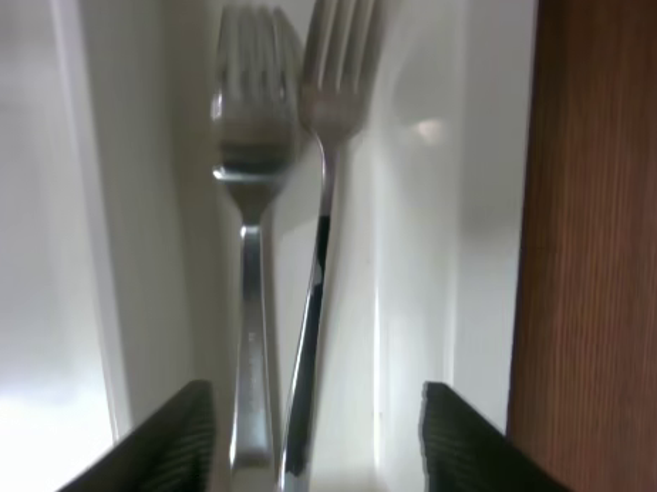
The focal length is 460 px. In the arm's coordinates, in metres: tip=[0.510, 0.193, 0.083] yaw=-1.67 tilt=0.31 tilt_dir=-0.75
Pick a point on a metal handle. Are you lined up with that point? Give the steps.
Metal handle: at (252, 427)
Going straight down, the gripper lands at: (270, 281)
Offset right in the image ≈ -0.008 m
Offset up in the image ≈ -0.063 m
Image right, in the arm's axes = (cos(yaw), sin(yaw)) = (cos(-1.67), sin(-1.67)) = (-0.099, -0.995)
Image up, in the arm's axes = (-sin(yaw), cos(yaw)) = (0.995, -0.099)
Move = offset right × image right + offset up × image up = -0.008 × (-0.099, -0.995) + (-0.063) × (0.995, -0.099) = (-0.062, 0.014) m
New position = tip + move = (0.510, 0.193) + (-0.062, 0.014) = (0.448, 0.207) m
Length of the move = √((-0.062)² + 0.014²) = 0.064 m
Lined up (within 0.02 m)? 0.064 ≥ 0.02, so no
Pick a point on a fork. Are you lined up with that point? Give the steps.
Fork: at (343, 34)
Going straight down, the gripper lands at: (270, 281)
Offset right in the image ≈ 0.027 m
Offset up in the image ≈ 0.091 m
Image right, in the arm's axes = (cos(yaw), sin(yaw)) = (cos(-1.67), sin(-1.67)) = (-0.099, -0.995)
Image up, in the arm's axes = (-sin(yaw), cos(yaw)) = (0.995, -0.099)
Move = offset right × image right + offset up × image up = 0.027 × (-0.099, -0.995) + 0.091 × (0.995, -0.099) = (0.088, -0.036) m
New position = tip + move = (0.510, 0.193) + (0.088, -0.036) = (0.598, 0.157) m
Length of the move = √(0.088² + (-0.036)²) = 0.095 m
Lined up (within 0.02 m)? 0.095 ≥ 0.02, so no
